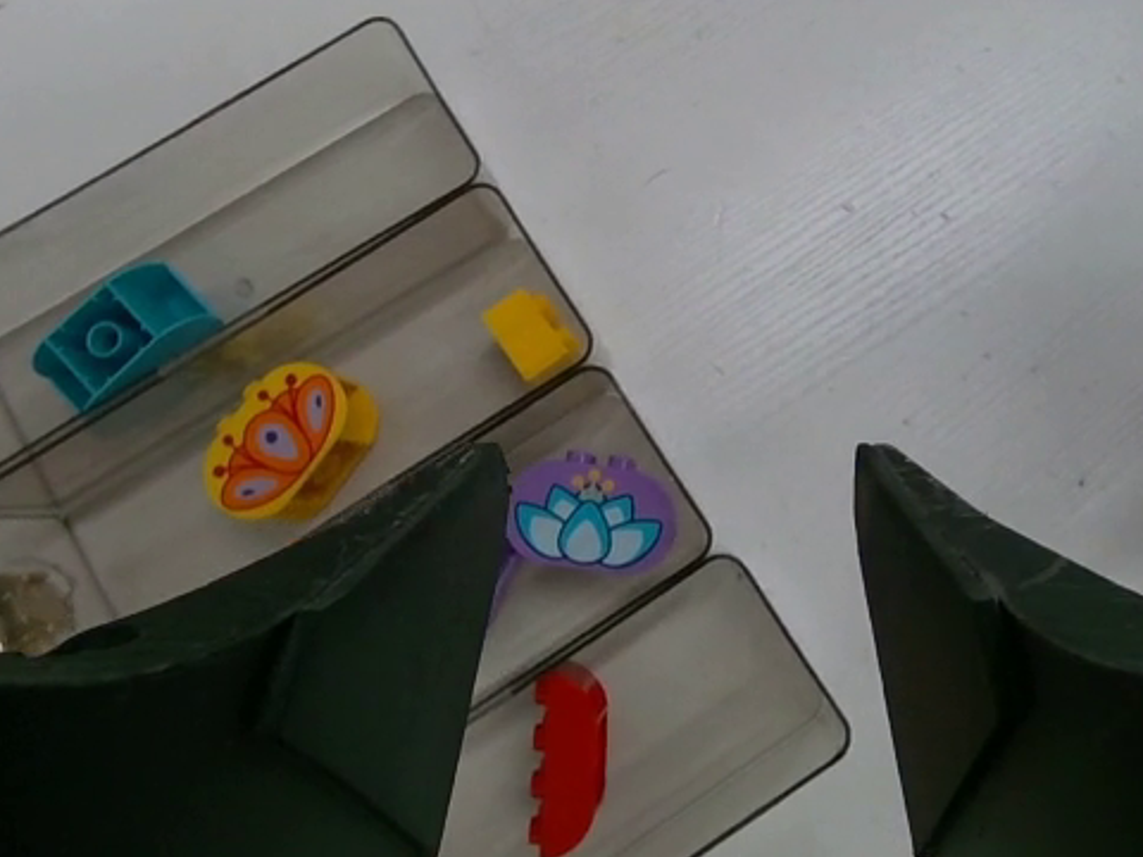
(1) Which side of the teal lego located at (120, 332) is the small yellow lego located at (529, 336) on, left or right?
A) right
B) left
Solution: A
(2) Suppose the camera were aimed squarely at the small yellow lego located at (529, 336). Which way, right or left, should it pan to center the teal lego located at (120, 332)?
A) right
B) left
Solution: B
